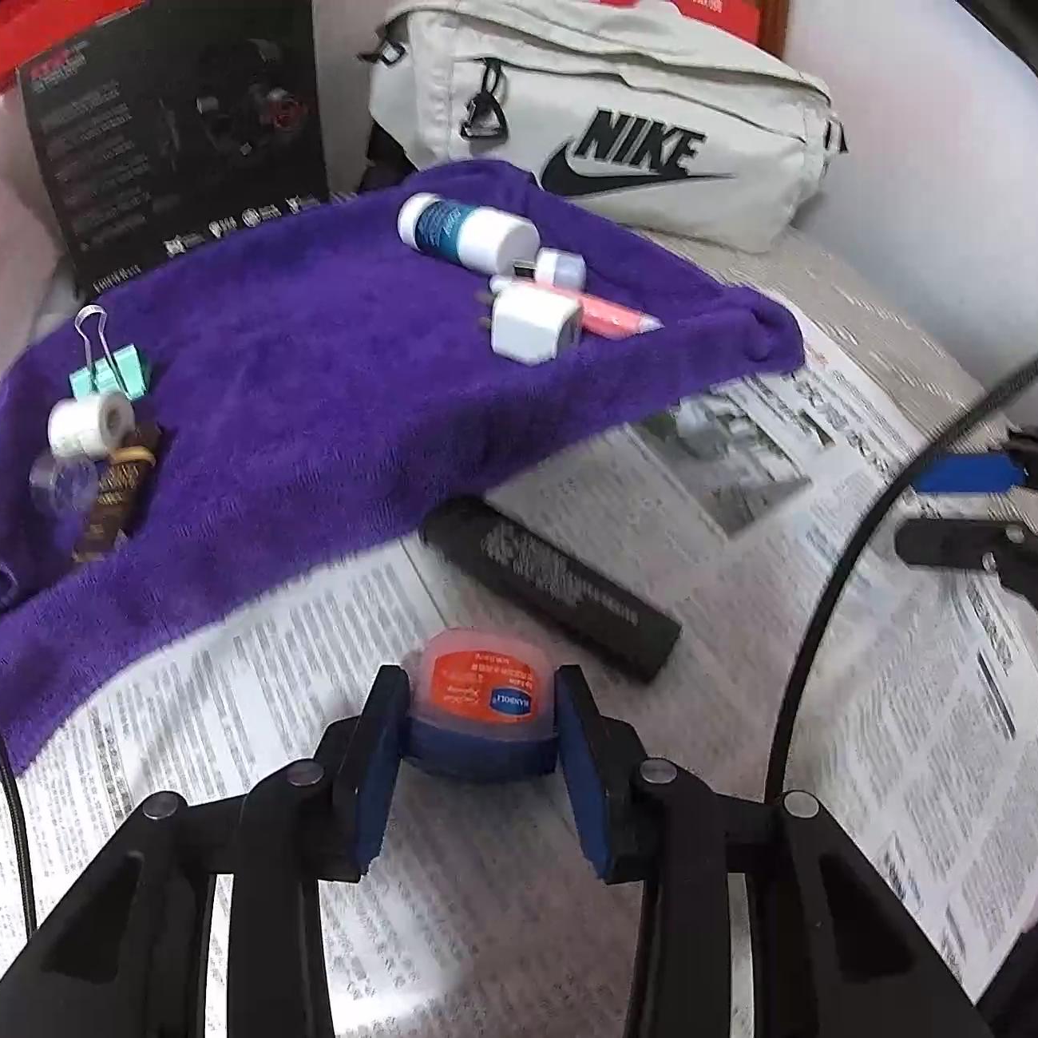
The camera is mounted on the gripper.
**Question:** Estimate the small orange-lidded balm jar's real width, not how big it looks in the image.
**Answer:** In reality, the small orange-lidded balm jar is 32 millimetres wide.

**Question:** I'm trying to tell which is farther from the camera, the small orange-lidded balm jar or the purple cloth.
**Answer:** When the small orange-lidded balm jar and the purple cloth are compared by camera distance, the farther is the purple cloth.

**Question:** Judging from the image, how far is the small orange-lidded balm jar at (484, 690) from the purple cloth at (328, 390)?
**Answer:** The 3D distance between the small orange-lidded balm jar at (484, 690) and the purple cloth at (328, 390) comes to 136 millimetres.

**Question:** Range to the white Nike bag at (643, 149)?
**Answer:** The depth at the white Nike bag at (643, 149) is 235 millimetres.

